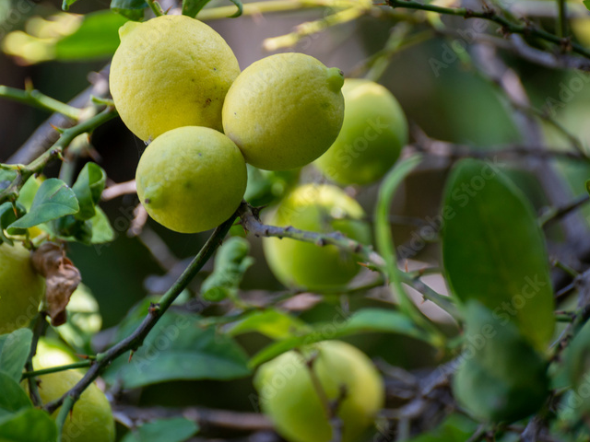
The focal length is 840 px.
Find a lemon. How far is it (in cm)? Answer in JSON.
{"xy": [77, 425], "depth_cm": 43.7}
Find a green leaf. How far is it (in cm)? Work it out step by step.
Location: (496, 250)
Endpoints: (459, 161), (540, 347)
Apparent span = sqrt((540 - 459)^2 + (347 - 161)^2) = 203 px
True span: about 8.3 cm
Depth = focal length * true span / apparent span = 840 * 8.3 / 203 = 34.3 cm
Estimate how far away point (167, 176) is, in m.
0.37
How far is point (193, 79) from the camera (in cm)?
40.0
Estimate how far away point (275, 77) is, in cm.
38.0
